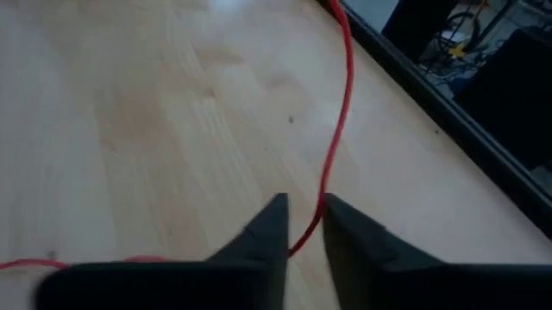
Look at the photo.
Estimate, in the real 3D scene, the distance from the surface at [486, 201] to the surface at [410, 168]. Approx. 7.0 centimeters
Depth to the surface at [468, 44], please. Approx. 205.3 centimeters
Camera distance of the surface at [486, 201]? Approx. 23.7 centimeters
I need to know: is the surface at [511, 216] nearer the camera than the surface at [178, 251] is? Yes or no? No
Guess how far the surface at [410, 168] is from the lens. Approx. 23.8 centimeters
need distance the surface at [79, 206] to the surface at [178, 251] Approx. 6.0 centimeters
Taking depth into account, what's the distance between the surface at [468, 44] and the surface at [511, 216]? Approx. 235.8 centimeters
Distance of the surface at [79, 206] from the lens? Approx. 15.1 centimeters
